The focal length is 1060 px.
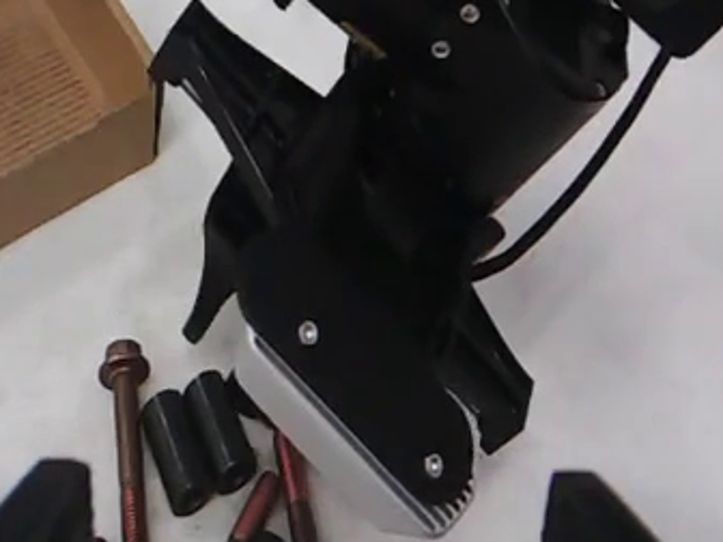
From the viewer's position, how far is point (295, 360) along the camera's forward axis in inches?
9.53

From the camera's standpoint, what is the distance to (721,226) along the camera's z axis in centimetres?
40.6

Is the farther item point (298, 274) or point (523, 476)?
point (523, 476)

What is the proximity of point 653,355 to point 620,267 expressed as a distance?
1.41 inches

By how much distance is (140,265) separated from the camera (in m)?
0.37

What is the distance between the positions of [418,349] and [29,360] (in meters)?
0.15

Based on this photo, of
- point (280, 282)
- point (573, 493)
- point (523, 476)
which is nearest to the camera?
point (573, 493)

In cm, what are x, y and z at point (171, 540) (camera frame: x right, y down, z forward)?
(-5.8, 8.2, 32.5)

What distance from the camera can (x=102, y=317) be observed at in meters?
0.36

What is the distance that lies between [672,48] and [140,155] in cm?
20.0

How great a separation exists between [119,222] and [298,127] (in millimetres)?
125

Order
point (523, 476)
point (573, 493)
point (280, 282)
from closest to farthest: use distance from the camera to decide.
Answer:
point (573, 493) → point (280, 282) → point (523, 476)

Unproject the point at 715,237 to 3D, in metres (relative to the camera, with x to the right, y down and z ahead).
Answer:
(0.131, -0.013, 0.403)

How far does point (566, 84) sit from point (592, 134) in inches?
6.86

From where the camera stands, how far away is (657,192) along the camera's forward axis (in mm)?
412

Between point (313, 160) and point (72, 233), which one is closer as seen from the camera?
point (313, 160)

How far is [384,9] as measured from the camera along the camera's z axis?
0.811 feet

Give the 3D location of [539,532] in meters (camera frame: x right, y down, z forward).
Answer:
(0.056, 0.082, 0.343)

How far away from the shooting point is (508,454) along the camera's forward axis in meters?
0.35

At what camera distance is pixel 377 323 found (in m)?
0.26

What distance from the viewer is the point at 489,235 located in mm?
276

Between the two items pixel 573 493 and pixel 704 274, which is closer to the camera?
pixel 573 493

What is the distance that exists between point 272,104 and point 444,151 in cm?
5.0
